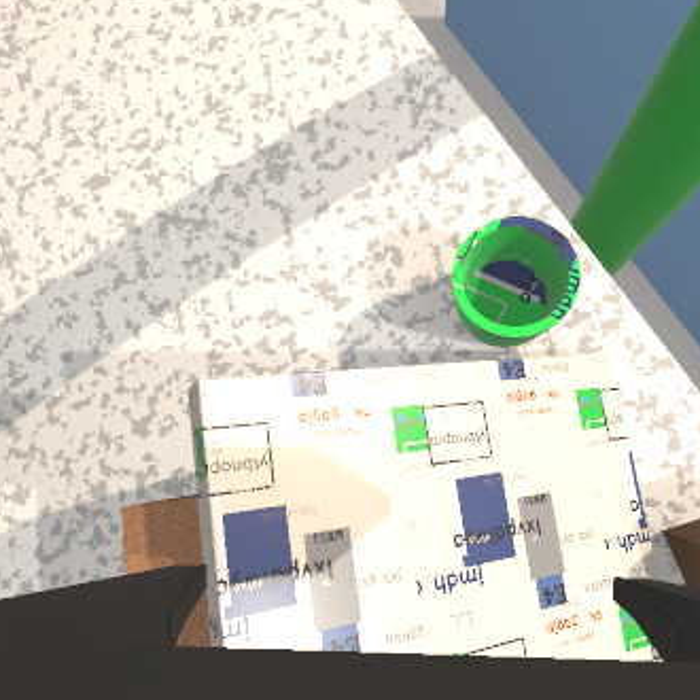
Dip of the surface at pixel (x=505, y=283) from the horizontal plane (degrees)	0°
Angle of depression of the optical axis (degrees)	78°
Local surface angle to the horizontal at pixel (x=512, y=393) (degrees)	32°
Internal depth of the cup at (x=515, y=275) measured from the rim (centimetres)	4 centimetres
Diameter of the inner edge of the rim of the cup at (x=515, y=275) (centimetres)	4 centimetres
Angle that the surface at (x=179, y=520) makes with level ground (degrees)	0°
